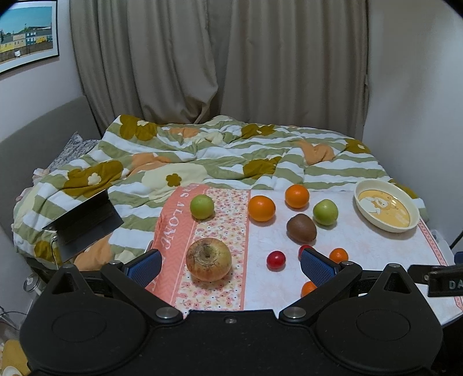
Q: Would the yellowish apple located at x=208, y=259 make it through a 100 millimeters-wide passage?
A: yes
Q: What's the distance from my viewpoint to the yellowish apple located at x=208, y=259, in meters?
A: 0.320 meters
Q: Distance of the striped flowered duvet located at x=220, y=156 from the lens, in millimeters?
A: 1036 millimeters
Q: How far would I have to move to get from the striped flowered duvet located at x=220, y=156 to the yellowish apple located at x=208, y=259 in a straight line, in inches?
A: 30.6 inches
